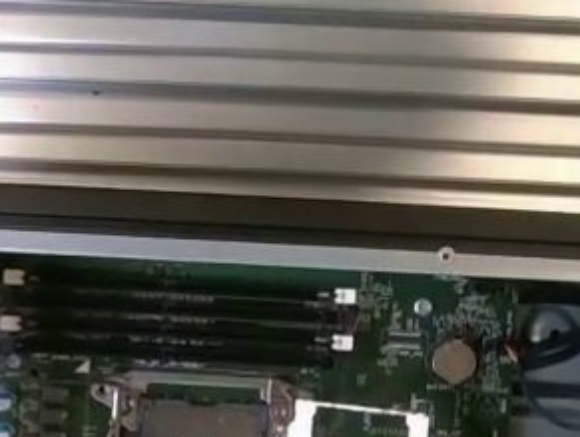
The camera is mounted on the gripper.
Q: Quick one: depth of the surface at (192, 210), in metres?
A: 0.213 metres or so.
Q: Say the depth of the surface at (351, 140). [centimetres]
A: 40.0 centimetres or so.
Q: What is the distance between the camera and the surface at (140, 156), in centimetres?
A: Somewhere near 38.5 centimetres.
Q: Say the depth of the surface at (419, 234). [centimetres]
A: The depth is 22.1 centimetres.
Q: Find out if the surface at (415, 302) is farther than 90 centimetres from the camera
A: no
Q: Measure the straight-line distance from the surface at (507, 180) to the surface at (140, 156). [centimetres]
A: Roughly 17.8 centimetres.
